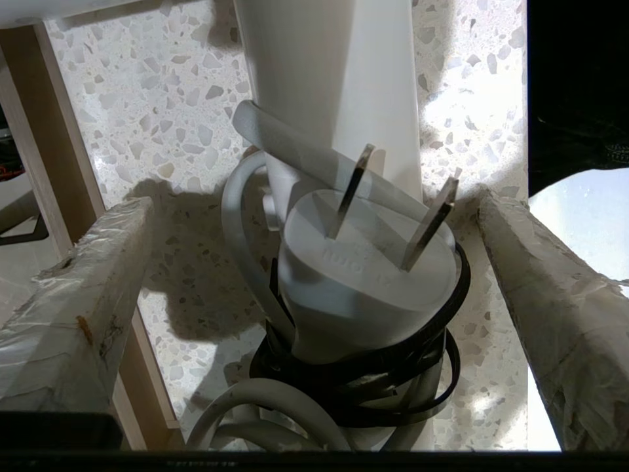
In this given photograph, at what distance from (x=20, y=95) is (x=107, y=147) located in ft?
1.48

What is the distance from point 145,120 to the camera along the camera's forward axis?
0.425 ft

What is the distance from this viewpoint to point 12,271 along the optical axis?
83.9 centimetres

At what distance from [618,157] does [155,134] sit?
0.713 ft

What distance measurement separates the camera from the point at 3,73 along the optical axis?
0.46 meters

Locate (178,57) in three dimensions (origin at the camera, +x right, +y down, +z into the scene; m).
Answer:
(-0.040, -0.053, 0.123)

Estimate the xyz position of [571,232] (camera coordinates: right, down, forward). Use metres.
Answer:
(0.157, -0.002, 0.271)

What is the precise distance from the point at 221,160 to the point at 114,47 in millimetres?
46

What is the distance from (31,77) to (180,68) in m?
0.48

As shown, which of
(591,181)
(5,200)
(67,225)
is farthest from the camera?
(5,200)

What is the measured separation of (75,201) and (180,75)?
489mm

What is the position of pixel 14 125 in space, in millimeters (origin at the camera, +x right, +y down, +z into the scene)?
(-355, -130, 471)

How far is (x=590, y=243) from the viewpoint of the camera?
27.4 cm

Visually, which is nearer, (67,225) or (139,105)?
(139,105)

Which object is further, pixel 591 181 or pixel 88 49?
pixel 591 181

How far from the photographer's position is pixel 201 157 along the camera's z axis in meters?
0.13

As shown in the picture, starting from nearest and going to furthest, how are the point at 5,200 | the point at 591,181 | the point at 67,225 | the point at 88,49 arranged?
1. the point at 88,49
2. the point at 591,181
3. the point at 67,225
4. the point at 5,200

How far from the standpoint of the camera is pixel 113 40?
12.2 centimetres

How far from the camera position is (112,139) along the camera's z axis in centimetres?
13.2

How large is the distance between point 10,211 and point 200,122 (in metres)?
0.71

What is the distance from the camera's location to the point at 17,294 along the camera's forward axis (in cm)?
85.8

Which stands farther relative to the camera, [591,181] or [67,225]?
[67,225]
